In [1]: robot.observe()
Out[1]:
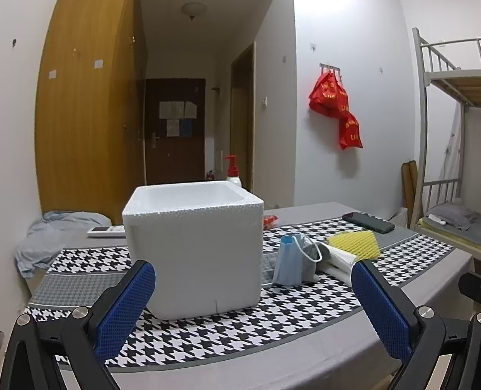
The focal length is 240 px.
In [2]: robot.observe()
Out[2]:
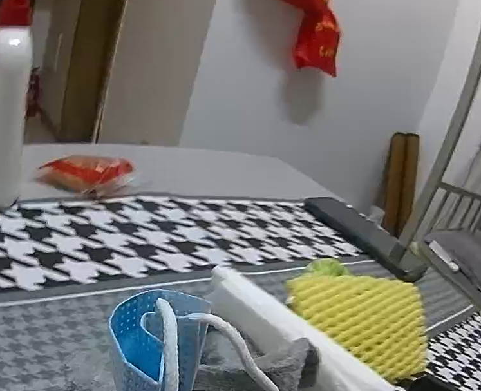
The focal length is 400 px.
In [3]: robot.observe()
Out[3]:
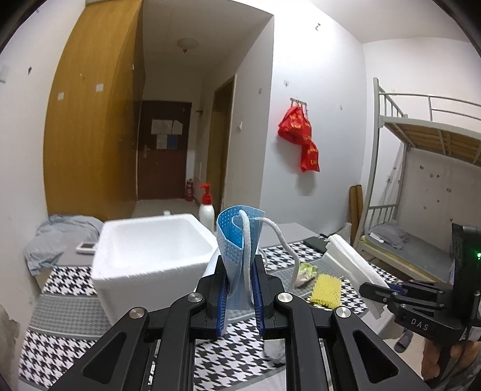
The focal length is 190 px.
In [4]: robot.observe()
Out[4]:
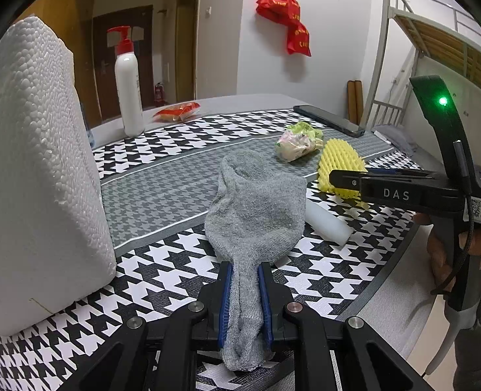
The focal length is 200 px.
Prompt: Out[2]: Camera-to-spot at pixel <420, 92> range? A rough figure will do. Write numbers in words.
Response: Two hundred nineteen centimetres.

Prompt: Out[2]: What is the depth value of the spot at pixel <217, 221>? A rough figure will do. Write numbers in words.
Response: Thirty-eight centimetres.

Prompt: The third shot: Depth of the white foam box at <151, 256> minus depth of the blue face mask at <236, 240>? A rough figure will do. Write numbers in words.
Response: Twenty-three centimetres.

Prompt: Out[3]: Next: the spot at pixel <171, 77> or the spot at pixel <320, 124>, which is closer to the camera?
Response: The spot at pixel <320, 124>.

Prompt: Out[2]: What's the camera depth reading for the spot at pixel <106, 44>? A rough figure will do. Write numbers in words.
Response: Two hundred fifty centimetres.

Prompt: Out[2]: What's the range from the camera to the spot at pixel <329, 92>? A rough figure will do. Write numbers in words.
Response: One hundred seventy-six centimetres.

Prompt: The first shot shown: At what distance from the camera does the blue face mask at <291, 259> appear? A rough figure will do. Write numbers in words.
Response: Thirty-six centimetres.

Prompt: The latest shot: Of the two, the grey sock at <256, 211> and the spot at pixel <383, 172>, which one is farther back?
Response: The spot at pixel <383, 172>.

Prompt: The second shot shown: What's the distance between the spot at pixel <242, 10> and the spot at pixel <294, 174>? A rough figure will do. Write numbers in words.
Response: Ninety-six centimetres.

